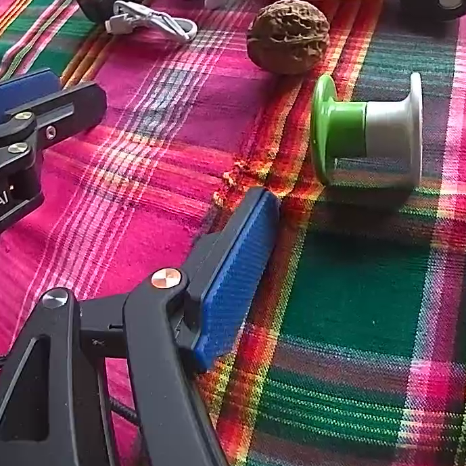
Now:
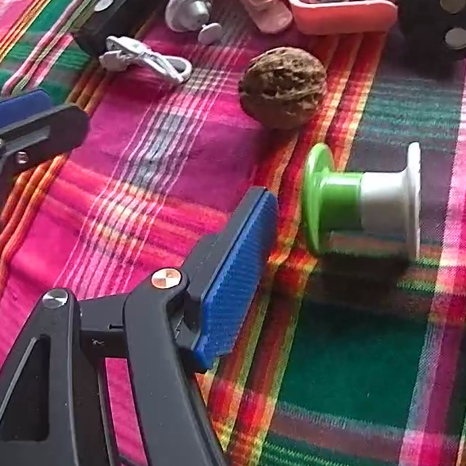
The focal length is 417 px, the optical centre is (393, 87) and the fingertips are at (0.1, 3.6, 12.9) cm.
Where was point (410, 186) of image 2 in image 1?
[414, 109]
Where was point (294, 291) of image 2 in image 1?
[298, 222]
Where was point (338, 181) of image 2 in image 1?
[344, 108]
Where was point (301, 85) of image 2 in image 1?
[307, 31]
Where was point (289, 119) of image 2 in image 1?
[296, 64]
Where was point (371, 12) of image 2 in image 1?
out of view
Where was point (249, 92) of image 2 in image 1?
[258, 37]
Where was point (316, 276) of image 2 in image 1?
[320, 205]
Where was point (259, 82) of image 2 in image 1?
[268, 27]
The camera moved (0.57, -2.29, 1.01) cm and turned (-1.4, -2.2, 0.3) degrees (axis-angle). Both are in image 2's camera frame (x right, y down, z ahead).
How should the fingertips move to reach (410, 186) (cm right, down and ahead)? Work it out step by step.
Match in image 1: (414, 109)
Lens distortion: small
Corrected for the turn = (414, 109) rotated by (1.4, 2.2, -0.3) degrees = (430, 99)
Disparity in y = 99 - 186 = -87 px
Pixels from centre = 99 - 87 = 12 px
Depth = (focal length * move down - pixels from centre * move ahead) / disparity = (417 * (-2.29) - 12 * 1.01) / (-87) = (-954.93 - 12.12) / (-87) = -967.05 / (-87) = 11.1 cm
Right of the camera = (x - centre x) * depth / focal length = (410 - 393) * 11.1 / 417 = 0.5 cm
Down from the camera = (y - centre y) * depth / focal length = (186 - 87) * 11.1 / 417 = 2.6 cm
From the fingertips = (right, down, depth) - fingertips = (0.5, 2.6, 11.1) - (0.1, 3.6, 12.9) = (0.4, -1.0, -1.8) cm
Between the fingers? maybe
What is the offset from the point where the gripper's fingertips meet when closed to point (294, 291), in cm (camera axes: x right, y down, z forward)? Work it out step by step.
Match in image 1: (298, 222)
Lens distortion: too large to triangulate
Depth: about 11.2 cm
Right of the camera: about -3.0 cm
Down from the camera: about 6.1 cm
From the fingertips = (right, down, depth) - fingertips = (-3.0, 6.1, 11.2) - (0.1, 3.6, 12.9) = (-3.1, 2.5, -1.7) cm
Between the fingers? no
